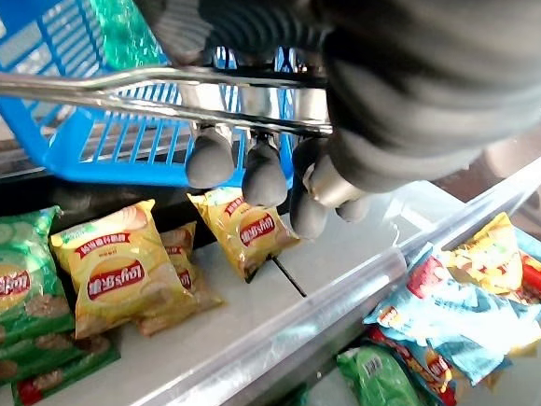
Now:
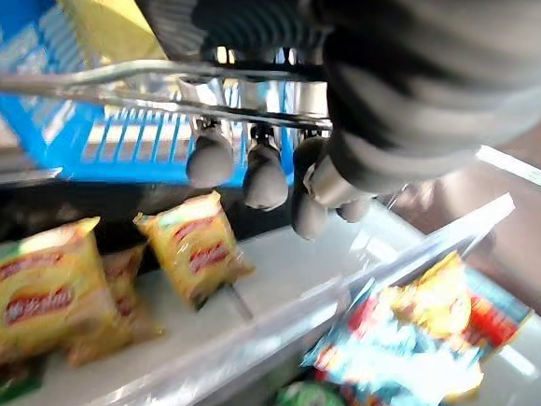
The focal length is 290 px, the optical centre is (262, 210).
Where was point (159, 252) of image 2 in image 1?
[214, 227]
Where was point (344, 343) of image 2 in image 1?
[405, 305]
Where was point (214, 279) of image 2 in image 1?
[264, 250]
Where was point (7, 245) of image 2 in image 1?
[79, 228]
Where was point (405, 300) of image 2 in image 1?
[459, 261]
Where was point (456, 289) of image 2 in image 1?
[510, 248]
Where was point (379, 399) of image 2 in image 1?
[437, 357]
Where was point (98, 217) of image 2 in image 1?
[152, 200]
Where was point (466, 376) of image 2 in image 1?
[531, 330]
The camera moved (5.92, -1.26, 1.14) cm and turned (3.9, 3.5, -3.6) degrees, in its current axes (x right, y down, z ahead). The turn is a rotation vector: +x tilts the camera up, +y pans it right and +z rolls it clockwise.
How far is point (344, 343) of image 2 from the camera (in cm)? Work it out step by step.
In image 1: (405, 305)
Lens distortion: small
With the camera's turn undone = (405, 305) rotated by (-3.9, -3.5, 3.6) degrees = (380, 333)
Parallax in x = 380 − 344 = 36 px
Pixels from centre = 380 − 262 = 118 px
Depth = (focal length × move right − pixels from centre × move ahead) ÷ parallax = (290 × 5.92 − 118 × 1.14) ÷ 36 = (1716.8 − 134.52) ÷ 36 = 1582.28 ÷ 36 = 44.0 cm
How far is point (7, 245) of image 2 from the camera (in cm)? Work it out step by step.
In image 1: (79, 228)
Lens distortion: small
With the camera's turn undone = (79, 228) rotated by (-3.9, -3.5, 3.6) degrees = (51, 236)
Parallax in x = 51 − 7 = 44 px
Pixels from centre = 51 − 262 = -211 px
Depth = (focal length × move right − pixels from centre × move ahead) ÷ parallax = (290 × 5.92 − (-211) × 1.14) ÷ 44 = (1716.8 − (-240.54)) ÷ 44 = 1957.34 ÷ 44 = 44.5 cm
